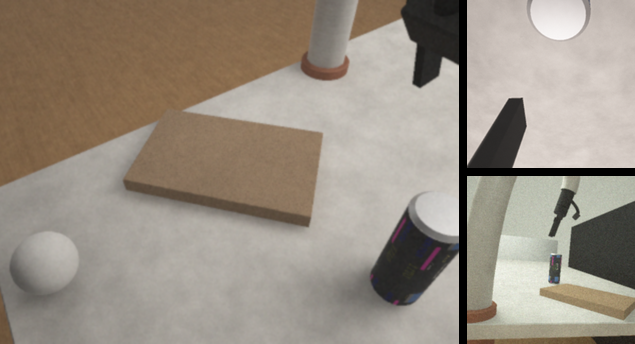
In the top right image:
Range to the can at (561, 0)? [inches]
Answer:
Estimated at 6.1 in.
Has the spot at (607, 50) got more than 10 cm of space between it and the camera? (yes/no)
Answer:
Yes.
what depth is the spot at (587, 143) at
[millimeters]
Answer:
504 mm from the camera.
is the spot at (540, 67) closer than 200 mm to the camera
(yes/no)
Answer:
No.
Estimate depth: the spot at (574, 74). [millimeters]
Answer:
That's 367 mm.
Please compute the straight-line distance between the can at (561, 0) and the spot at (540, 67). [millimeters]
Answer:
approx 217 mm
